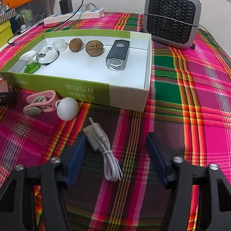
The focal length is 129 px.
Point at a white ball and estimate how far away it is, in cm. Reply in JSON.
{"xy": [67, 108], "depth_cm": 12.3}
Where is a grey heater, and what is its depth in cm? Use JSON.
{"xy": [172, 18], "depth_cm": 19.3}
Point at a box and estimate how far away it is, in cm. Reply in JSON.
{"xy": [73, 87], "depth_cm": 13.3}
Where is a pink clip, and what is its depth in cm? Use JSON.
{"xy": [40, 104], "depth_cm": 13.2}
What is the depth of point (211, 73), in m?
0.193
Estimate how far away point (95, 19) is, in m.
0.376
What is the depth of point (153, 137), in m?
0.100
